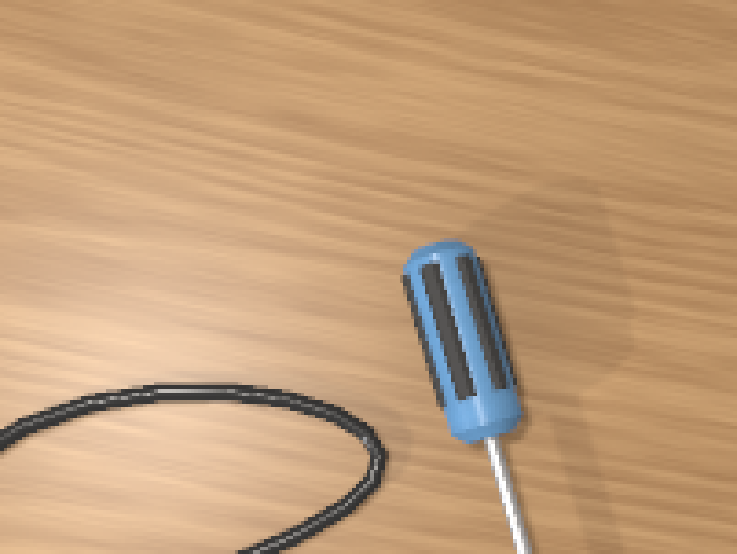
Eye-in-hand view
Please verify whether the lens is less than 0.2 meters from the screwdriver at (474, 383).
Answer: no
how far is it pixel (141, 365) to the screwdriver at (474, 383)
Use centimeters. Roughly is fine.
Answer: ~8 centimeters
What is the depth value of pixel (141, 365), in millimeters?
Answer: ~312 millimeters
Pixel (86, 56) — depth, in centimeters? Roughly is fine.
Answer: ~33 centimeters
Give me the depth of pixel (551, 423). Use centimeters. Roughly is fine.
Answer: ~31 centimeters
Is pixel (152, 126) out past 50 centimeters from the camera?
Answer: no
